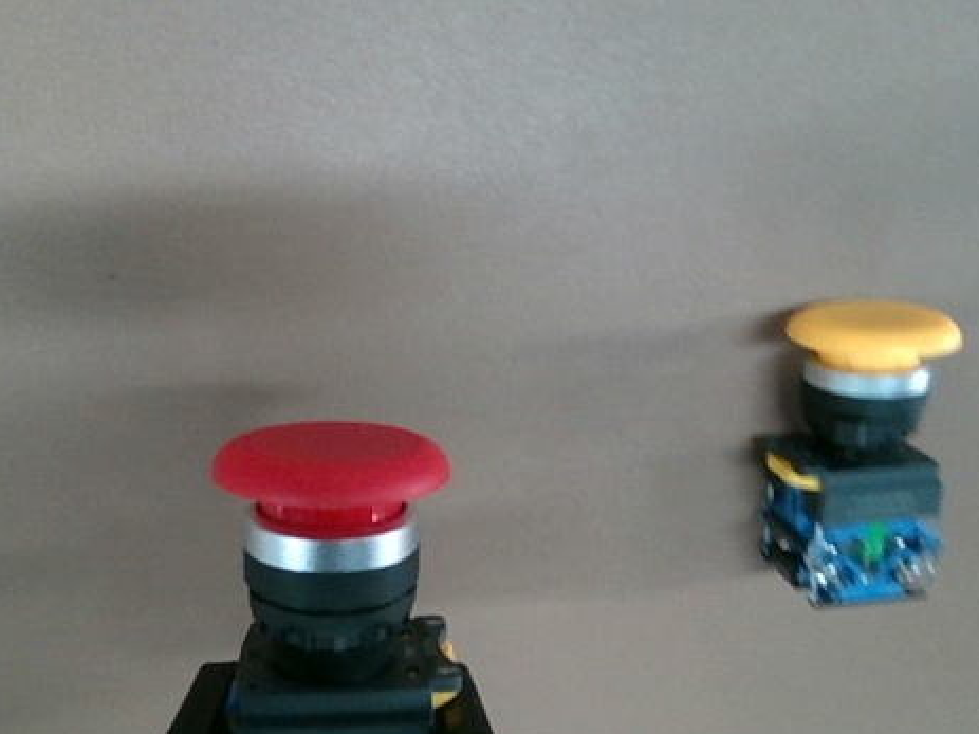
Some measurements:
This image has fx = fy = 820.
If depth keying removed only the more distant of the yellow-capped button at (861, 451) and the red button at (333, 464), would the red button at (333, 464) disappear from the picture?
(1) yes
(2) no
2
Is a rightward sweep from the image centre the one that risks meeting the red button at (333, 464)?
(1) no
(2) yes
1
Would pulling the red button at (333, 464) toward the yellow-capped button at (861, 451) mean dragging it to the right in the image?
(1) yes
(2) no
1
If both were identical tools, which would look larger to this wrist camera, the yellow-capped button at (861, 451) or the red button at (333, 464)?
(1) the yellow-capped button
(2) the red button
2
